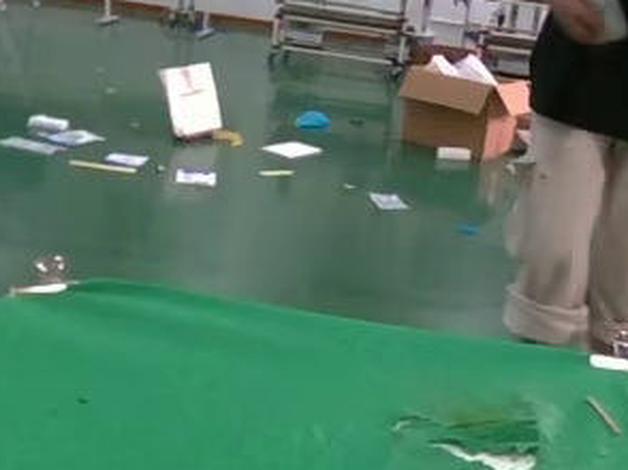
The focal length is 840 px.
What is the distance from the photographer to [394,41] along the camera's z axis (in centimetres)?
535.1

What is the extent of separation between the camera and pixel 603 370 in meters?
0.69

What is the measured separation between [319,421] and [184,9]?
5560 mm

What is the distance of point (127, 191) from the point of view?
3101 mm

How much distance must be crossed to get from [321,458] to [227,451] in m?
0.06

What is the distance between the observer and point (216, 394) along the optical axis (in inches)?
24.14

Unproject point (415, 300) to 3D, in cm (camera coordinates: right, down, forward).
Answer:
(31.0, 19.7, 252.0)

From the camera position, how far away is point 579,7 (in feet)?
4.17

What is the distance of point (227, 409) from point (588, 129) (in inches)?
37.89

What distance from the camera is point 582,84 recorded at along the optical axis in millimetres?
1328

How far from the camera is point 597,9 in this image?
126.0 centimetres

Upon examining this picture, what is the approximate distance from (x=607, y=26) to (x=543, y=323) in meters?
0.59

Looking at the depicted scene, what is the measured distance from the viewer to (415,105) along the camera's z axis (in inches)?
160.13

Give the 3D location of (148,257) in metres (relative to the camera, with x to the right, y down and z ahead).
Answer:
(-0.491, 0.069, 2.623)

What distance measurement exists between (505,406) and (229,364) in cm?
21.3

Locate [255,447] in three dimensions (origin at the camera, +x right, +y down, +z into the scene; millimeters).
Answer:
(-37, 139, 555)

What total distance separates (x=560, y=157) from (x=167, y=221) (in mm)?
1733

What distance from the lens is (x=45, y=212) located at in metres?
2.86
